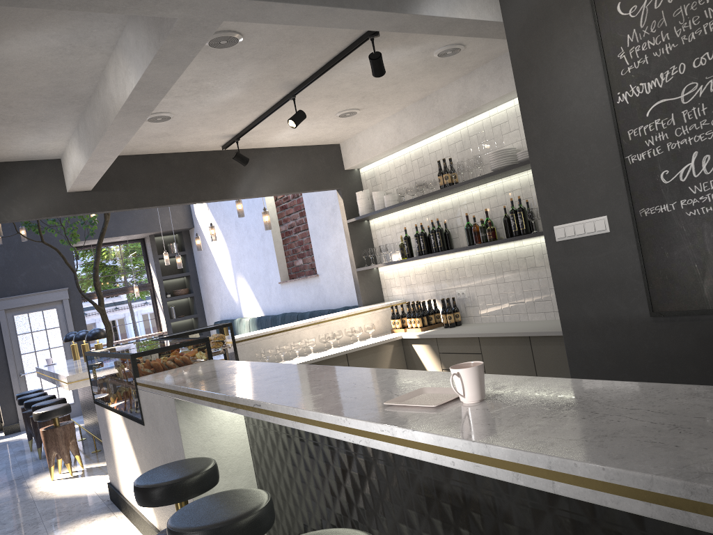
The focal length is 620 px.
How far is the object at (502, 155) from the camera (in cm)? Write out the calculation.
Opposite edges: (488, 153), (517, 156)
Actual span ≈ 23.9 cm
Span in pixels = sqrt((517 - 488)^2 + (156 - 153)^2) = 29 px
Distance from the camera = focal length * actual span / span in pixels = 620 * 23.9 / 29 = 511.0 cm
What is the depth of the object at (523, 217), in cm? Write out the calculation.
Opposite edges: (519, 196), (526, 234)
Actual span ≈ 31.4 cm
Span in pixels = sqrt((526 - 519)^2 + (234 - 196)^2) = 39 px
Distance from the camera = focal length * actual span / span in pixels = 620 * 31.4 / 39 = 499.2 cm
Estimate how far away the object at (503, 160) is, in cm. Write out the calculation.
Opposite edges: (489, 160), (517, 160)
Actual span ≈ 23.6 cm
Span in pixels = 517 - 489 = 28 px
Distance from the camera = focal length * actual span / span in pixels = 620 * 23.6 / 28 = 522.6 cm
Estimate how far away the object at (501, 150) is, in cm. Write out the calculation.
Opposite edges: (488, 152), (517, 151)
Actual span ≈ 23.9 cm
Span in pixels = sqrt((517 - 488)^2 + (152 - 151)^2) = 29 px
Distance from the camera = focal length * actual span / span in pixels = 620 * 23.9 / 29 = 511.0 cm
